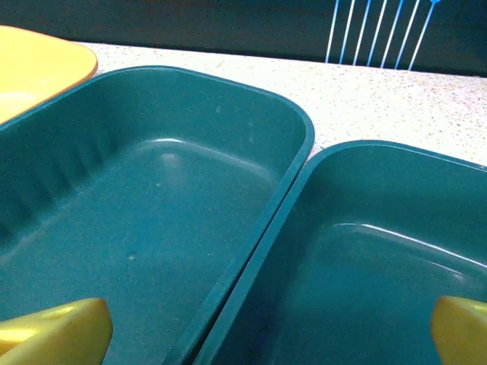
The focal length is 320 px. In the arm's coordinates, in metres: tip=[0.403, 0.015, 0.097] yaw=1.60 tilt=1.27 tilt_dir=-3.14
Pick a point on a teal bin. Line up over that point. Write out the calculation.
Teal bin: pixel (145, 181)
Going straight down, the gripper lands: below the picture
Error right in the picture ≈ -0.087 m
Error up in the picture ≈ 0.141 m
Picture right, in the arm's axes = (cos(yaw), sin(yaw)) = (cos(1.60), sin(1.60)) = (-0.029, 1.000)
Picture up, in the arm's axes = (-sin(yaw), cos(yaw)) = (-1.000, -0.029)
Move = error right × picture right + error up × picture up = -0.087 × (-0.029, 1.000) + 0.141 × (-1.000, -0.029) = (-0.138, -0.091) m
New position = tip + move = (0.403, 0.015) + (-0.138, -0.091) = (0.265, -0.076) m
Distance to move = √((-0.138)² + (-0.091)²) = 0.165 m
Already lined up (within 0.02 m)? 0.165 ≥ 0.02, so no
